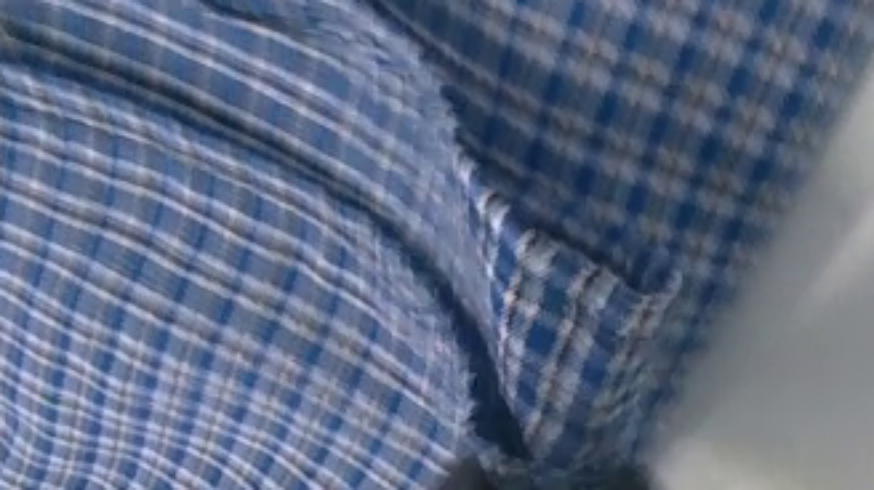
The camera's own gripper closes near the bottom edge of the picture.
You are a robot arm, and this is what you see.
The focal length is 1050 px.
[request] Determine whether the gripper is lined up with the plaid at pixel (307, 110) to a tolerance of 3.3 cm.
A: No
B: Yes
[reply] A
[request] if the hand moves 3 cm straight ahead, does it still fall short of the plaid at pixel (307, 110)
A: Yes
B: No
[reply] A
